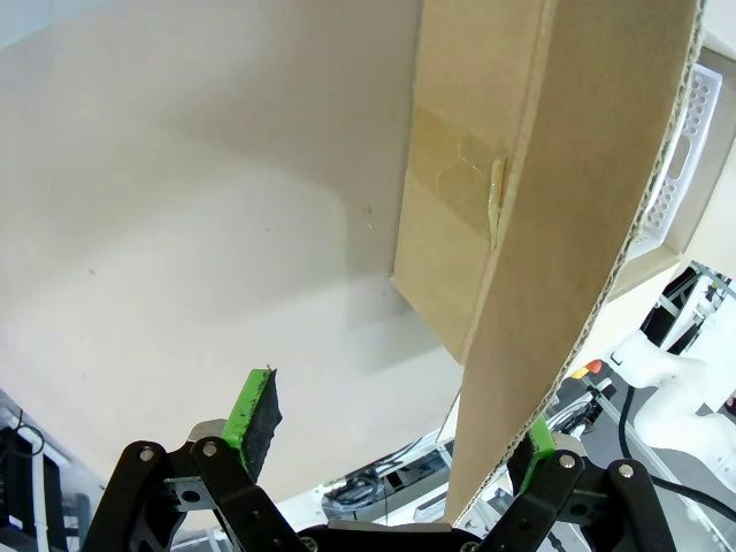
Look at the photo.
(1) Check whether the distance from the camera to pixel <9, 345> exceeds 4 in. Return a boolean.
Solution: true
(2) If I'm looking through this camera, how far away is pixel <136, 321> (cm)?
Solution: approx. 25.8 cm
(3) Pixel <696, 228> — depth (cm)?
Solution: approx. 36.4 cm
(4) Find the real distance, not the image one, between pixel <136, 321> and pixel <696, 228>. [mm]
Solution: approx. 547 mm
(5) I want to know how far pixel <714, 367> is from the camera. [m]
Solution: approx. 1.509 m
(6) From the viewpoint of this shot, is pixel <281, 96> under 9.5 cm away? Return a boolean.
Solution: false
